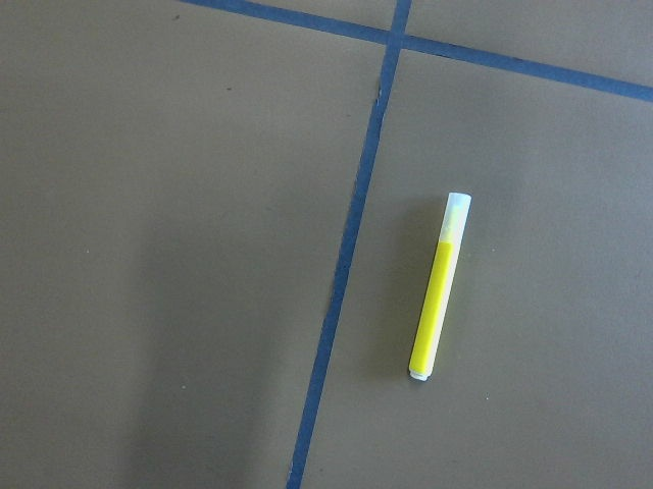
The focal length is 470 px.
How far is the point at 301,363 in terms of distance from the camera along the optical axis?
0.341m

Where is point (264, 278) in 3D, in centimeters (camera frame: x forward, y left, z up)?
(34.2, 4.6, -2.6)

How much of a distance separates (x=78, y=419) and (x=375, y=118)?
0.309 metres

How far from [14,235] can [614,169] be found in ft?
1.435

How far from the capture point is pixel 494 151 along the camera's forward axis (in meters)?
0.338

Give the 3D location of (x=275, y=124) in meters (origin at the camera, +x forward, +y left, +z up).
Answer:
(0.342, 0.037, 0.086)

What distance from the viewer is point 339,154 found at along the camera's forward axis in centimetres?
34.1

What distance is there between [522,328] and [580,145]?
0.450 ft

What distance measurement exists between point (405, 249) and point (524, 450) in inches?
6.59

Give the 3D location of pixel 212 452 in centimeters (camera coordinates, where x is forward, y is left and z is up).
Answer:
(34.2, 8.3, -15.3)

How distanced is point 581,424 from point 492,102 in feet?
0.783

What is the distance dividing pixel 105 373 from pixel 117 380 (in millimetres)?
10

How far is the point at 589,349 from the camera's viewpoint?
0.335 metres

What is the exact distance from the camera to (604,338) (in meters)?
0.335

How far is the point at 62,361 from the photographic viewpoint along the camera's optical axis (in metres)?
0.345

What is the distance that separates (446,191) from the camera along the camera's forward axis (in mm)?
339

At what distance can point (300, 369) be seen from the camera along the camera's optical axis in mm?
341

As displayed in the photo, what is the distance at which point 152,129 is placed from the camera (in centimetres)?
34.4
